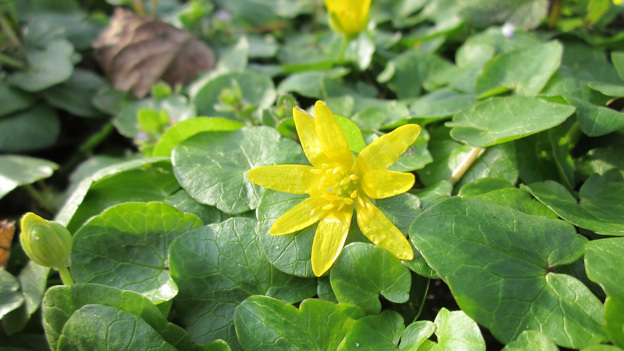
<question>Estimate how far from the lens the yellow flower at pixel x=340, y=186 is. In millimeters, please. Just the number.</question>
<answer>92</answer>
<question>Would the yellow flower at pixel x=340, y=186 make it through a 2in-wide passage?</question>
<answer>yes</answer>
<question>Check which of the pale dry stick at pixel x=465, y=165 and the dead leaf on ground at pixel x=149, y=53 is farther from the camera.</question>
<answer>dead leaf on ground</answer>
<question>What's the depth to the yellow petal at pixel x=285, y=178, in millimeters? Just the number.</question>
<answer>93</answer>
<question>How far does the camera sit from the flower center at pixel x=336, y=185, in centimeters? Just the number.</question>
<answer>9.2</answer>
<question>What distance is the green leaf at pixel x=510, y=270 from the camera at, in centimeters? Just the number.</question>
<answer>8.0</answer>
